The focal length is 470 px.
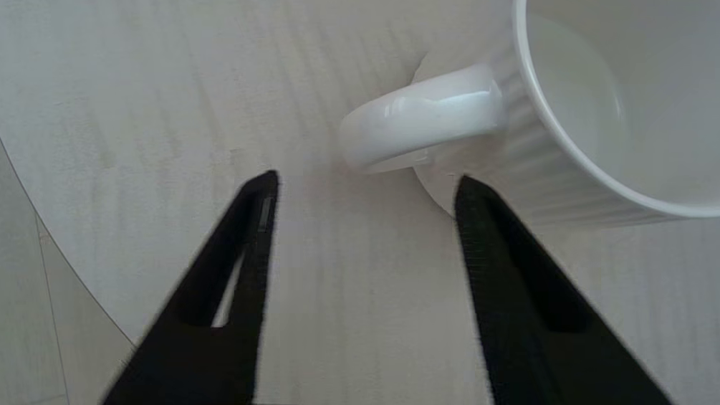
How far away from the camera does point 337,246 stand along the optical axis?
7.57 inches

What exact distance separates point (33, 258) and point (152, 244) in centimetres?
78.3

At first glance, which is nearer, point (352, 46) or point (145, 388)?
point (145, 388)

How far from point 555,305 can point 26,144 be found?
0.186 metres

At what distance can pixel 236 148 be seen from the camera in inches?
7.34

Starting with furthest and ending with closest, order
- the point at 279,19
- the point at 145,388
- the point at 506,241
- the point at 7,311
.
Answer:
the point at 7,311
the point at 279,19
the point at 506,241
the point at 145,388

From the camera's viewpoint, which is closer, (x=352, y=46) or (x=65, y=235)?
(x=65, y=235)

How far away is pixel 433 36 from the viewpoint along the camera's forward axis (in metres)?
0.213

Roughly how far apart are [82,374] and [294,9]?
2.834 ft

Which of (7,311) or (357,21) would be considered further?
(7,311)

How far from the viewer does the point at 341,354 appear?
0.188 m

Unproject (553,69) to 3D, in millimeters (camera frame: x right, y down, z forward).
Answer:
(81, -56, 203)

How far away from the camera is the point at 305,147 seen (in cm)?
19.3

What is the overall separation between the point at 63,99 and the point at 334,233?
0.119 meters

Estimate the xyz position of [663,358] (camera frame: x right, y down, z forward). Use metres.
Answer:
(0.136, 0.070, 0.217)

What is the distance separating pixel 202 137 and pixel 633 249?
0.196 meters

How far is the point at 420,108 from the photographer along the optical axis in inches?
5.16

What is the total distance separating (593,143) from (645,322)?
8.8 centimetres

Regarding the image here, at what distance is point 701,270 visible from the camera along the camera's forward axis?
0.227 meters

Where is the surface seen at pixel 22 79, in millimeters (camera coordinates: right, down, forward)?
(-130, -48, 170)

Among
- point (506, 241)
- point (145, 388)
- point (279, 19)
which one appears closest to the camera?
point (145, 388)

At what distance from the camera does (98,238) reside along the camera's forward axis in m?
0.170

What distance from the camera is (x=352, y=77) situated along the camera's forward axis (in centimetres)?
20.2
